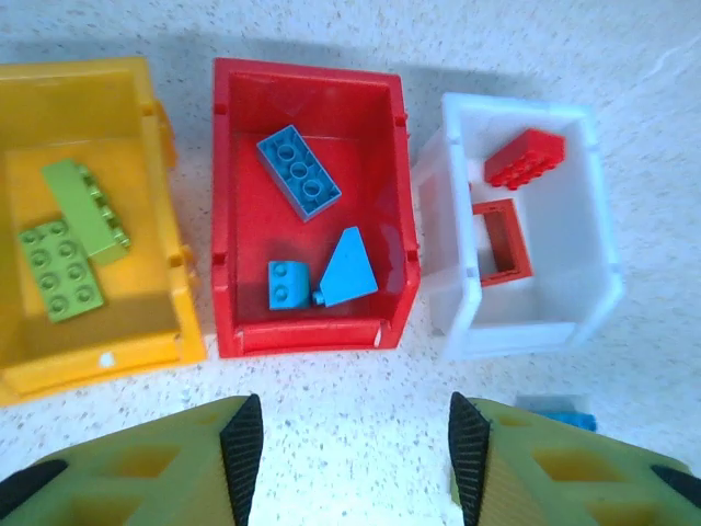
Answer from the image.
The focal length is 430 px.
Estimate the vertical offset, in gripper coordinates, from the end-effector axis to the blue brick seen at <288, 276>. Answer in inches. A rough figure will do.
For the arm to point straight at the blue brick seen at <288, 276>, its up/down shift in the tool frame is 3 in down.
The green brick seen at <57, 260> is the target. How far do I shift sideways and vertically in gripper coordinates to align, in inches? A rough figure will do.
You'd move 8 in to the left and 2 in down.
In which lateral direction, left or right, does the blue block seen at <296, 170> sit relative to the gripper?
The answer is left.
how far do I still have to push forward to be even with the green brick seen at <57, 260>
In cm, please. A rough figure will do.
It's 17 cm.
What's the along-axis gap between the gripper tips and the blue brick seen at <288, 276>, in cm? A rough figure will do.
18 cm or so.
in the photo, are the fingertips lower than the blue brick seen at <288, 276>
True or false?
True.
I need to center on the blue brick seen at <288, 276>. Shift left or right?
The blue brick seen at <288, 276>? left.
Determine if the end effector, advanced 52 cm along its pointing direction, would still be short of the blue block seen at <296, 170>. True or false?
False.
